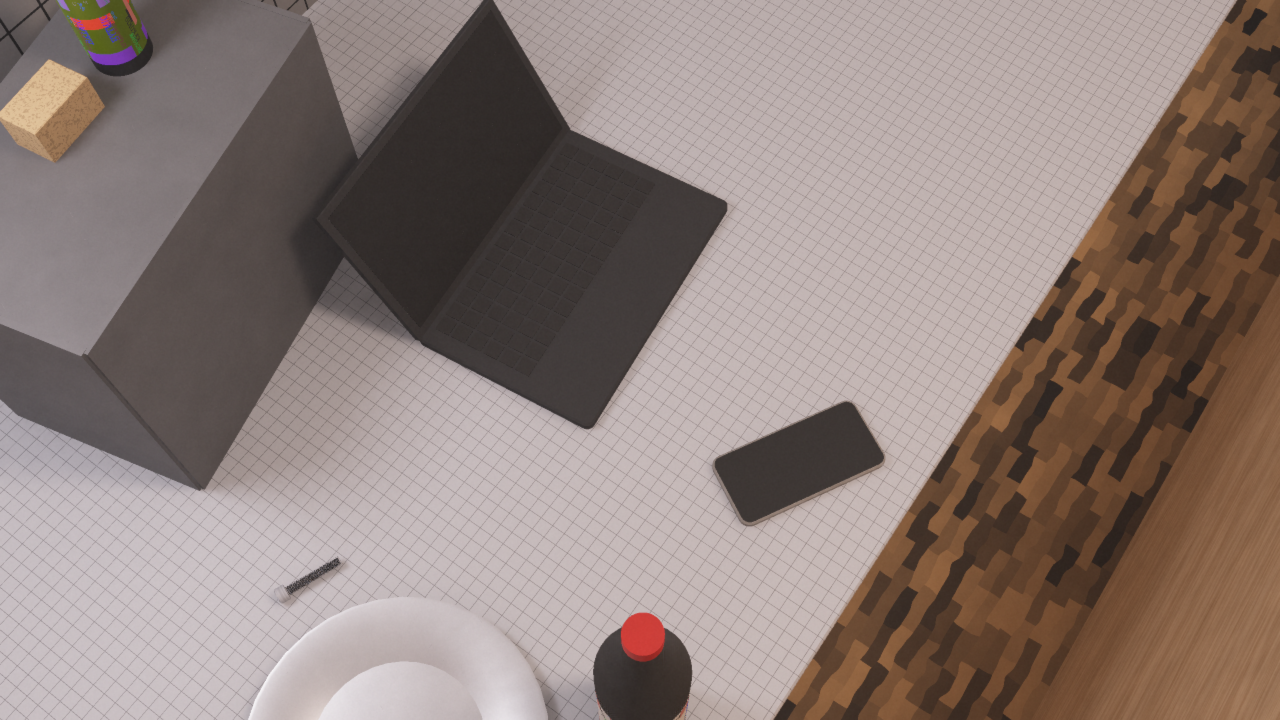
The picture puts the laptop at 516,229 at a depth of 1.36 m.
As the crow flies, the box at 51,110 to the bottle at 642,672 is 0.65 m.
Seen from the camera, the bolt at 297,585 lies further off than the bottle at 642,672 by about 0.28 m.
The real-world distance between the laptop at 516,229 and the bolt at 297,585 is approximately 0.43 m.
